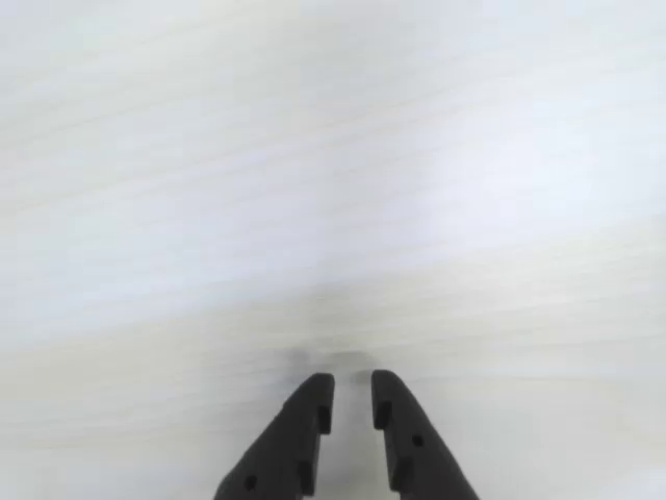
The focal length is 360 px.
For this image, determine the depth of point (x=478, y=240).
4.8 inches.

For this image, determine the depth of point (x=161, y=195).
5.5 inches.

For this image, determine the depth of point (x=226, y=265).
5.4 inches.

